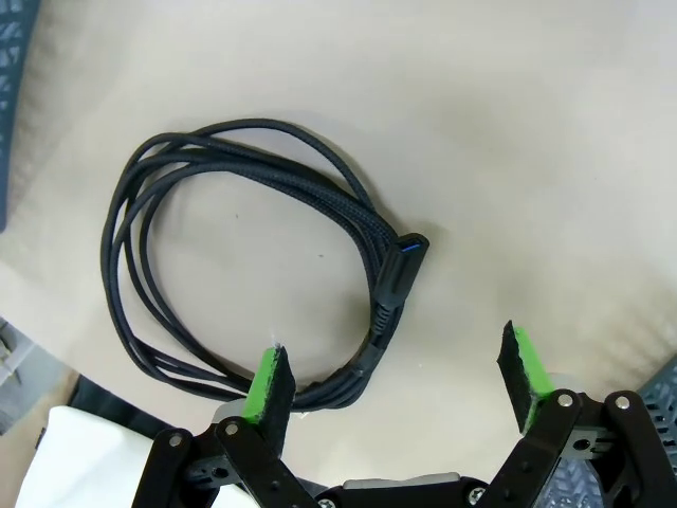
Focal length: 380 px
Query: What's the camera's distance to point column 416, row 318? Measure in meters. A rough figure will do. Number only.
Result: 0.20
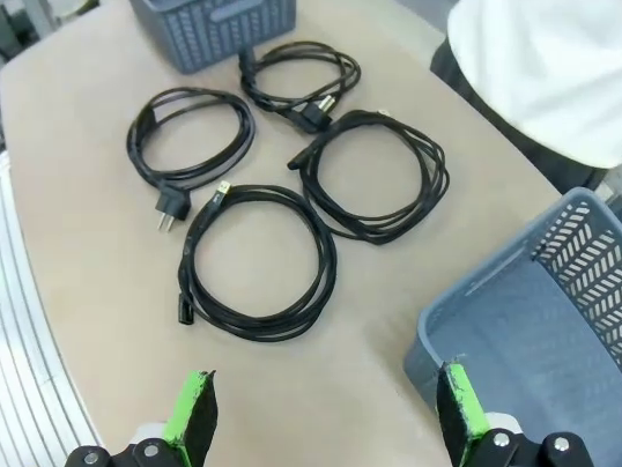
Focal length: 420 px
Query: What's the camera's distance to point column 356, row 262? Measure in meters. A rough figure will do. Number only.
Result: 0.43
